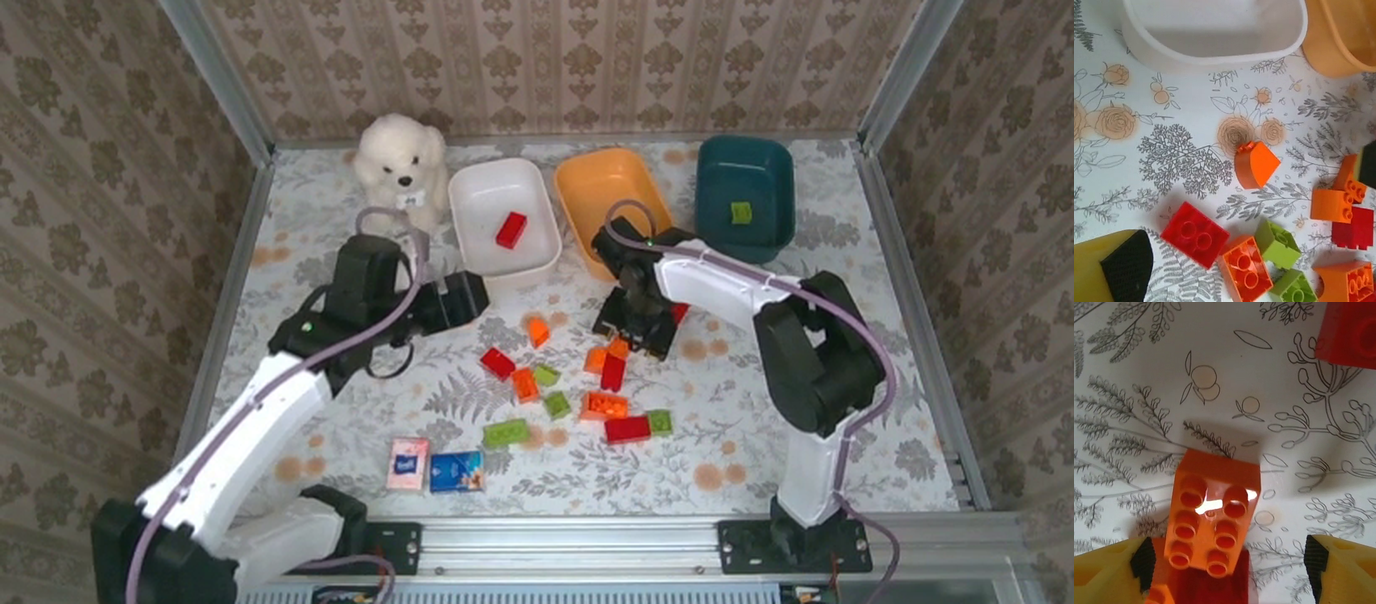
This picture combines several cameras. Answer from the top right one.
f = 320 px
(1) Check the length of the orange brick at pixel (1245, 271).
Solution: roughly 2.0 in
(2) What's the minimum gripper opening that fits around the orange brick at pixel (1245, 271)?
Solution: roughly 1.4 in
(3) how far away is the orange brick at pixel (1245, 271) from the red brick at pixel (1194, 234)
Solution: roughly 2.2 in
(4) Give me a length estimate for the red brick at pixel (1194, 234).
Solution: roughly 1.9 in
